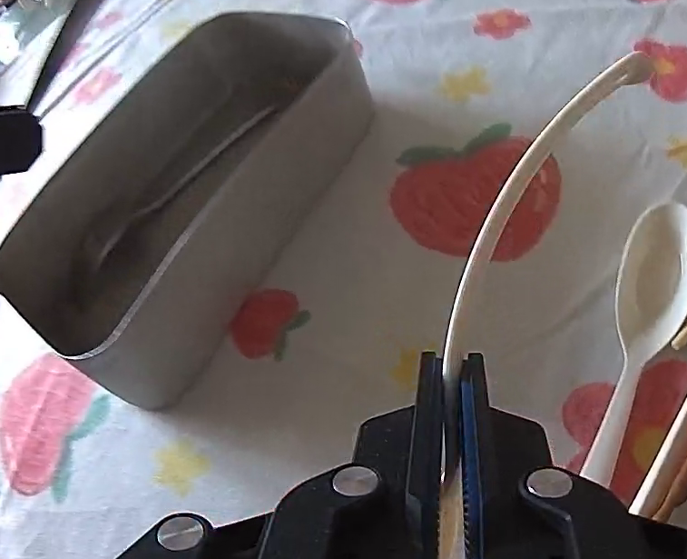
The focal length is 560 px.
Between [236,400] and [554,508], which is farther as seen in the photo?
[236,400]

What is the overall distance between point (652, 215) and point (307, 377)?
15.8cm

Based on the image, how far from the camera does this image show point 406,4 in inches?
14.08

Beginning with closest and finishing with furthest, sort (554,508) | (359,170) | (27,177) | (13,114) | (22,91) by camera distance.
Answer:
(554,508) → (13,114) → (359,170) → (27,177) → (22,91)

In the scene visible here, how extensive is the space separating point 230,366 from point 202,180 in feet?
0.39

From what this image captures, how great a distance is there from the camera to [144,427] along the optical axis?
0.24m

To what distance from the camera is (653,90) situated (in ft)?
0.83

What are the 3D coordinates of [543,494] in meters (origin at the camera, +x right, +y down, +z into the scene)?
(0.028, 0.032, 0.074)

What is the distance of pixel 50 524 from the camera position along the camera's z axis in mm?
224

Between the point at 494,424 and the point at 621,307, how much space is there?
0.426ft

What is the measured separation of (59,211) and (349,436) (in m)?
0.20

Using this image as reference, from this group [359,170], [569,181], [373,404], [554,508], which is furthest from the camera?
[359,170]

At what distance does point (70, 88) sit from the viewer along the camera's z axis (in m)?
0.44

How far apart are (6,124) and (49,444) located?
0.17 metres

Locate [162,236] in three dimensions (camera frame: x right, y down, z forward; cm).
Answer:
(-10.0, -2.2, 29.6)

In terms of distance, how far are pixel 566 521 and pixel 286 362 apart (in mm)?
175

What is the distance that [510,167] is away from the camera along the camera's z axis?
0.25 m

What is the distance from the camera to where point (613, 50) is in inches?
10.97

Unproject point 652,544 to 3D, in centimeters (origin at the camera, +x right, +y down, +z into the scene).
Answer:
(4.3, 4.0, 6.6)

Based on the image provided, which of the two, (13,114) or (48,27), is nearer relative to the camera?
(13,114)

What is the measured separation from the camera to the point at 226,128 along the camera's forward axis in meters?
0.33

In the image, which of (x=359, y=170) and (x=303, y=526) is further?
(x=359, y=170)

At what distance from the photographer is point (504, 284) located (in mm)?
223
